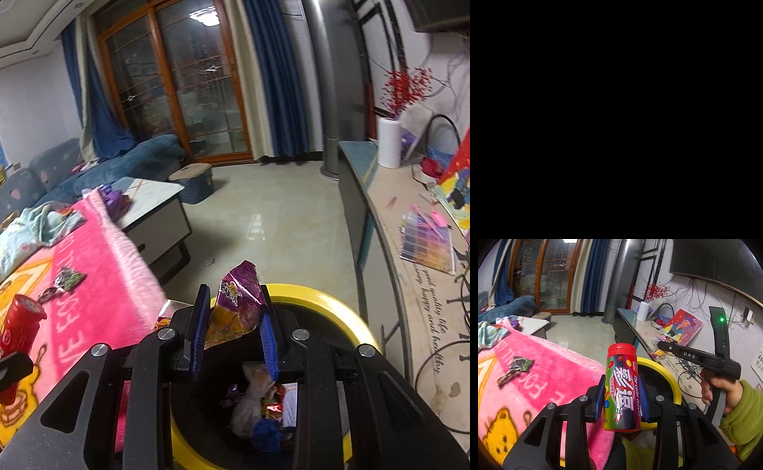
Give me the direct distance from the upright candy tube at pixel [621, 390] to the point at [553, 330]. In cm, please. No need to be exact. Reply in plain English. -> Straight-line distance, the upright candy tube at pixel [621, 390] to the point at [553, 330]: 172 centimetres.
From where this photo was taken, how far away is the upright candy tube at pixel [621, 390] (cm)? No need to be exact. Answer in a sentence. -> The camera depth at the upright candy tube at pixel [621, 390] is 9 centimetres.
Say the depth of the pink blanket at pixel [549, 373]. In cm, please. No need to be exact. Answer in a sentence. -> The pink blanket at pixel [549, 373] has a depth from the camera of 22 centimetres.
Of the yellow-rimmed bin at pixel [666, 373] and the point at [553, 330], which has the smaller depth? Answer in a sentence. -> Of the yellow-rimmed bin at pixel [666, 373] and the point at [553, 330], the lower depth value goes to the yellow-rimmed bin at pixel [666, 373].
